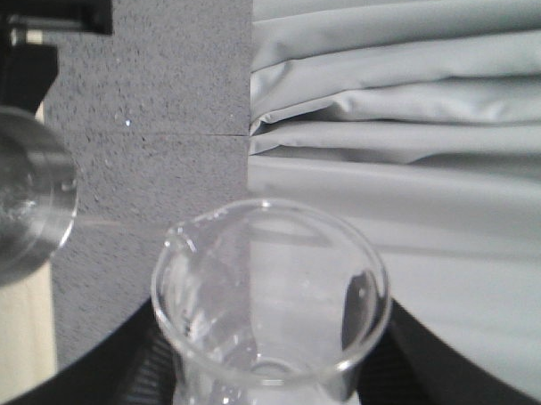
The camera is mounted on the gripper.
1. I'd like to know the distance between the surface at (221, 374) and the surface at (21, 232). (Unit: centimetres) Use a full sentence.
The 3D distance between the surface at (221, 374) and the surface at (21, 232) comes to 8.7cm.
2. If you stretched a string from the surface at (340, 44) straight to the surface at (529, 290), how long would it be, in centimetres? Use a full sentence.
The distance of the surface at (340, 44) from the surface at (529, 290) is about 37.1cm.
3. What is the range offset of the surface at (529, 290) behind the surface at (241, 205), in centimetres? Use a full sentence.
The offset in depth of the surface at (529, 290) relative to the surface at (241, 205) is 41.6cm.
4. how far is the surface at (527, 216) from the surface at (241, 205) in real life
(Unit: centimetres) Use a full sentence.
Going straight from the surface at (241, 205) to the surface at (527, 216) covers 48.0cm.
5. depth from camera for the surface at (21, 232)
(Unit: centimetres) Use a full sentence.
From the lens, the surface at (21, 232) is about 12.8cm away.
